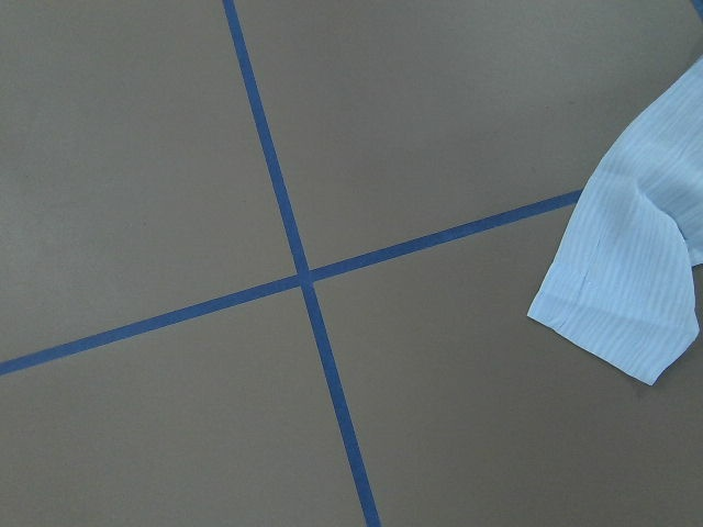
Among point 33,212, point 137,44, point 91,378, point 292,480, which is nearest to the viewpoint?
point 292,480

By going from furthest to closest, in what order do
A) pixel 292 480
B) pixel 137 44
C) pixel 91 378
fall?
pixel 137 44
pixel 91 378
pixel 292 480

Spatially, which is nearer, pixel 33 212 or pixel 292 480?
pixel 292 480

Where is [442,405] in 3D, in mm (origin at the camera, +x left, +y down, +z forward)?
(-68, 104, 383)

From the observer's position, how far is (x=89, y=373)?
1.320 feet

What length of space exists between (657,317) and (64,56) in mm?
554

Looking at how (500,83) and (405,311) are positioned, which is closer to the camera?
(405,311)

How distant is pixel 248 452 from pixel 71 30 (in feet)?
1.373

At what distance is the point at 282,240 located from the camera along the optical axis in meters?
0.419

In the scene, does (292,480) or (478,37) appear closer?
(292,480)

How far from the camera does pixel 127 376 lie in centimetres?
40.1

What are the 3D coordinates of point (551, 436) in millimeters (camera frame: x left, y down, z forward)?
(-146, 125, 374)

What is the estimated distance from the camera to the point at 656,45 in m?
0.442

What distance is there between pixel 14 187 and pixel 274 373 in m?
0.283

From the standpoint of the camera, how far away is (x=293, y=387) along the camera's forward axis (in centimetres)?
39.2

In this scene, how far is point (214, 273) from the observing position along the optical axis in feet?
1.365

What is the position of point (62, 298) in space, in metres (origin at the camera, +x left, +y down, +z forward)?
(0.237, 0.026, 0.418)

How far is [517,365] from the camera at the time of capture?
15.23 inches

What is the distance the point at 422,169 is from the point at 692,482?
12.04 inches

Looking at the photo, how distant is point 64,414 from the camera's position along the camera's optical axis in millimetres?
396

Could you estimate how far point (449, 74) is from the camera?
1.463 ft

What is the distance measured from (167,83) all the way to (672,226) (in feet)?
1.431

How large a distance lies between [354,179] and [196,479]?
264 millimetres
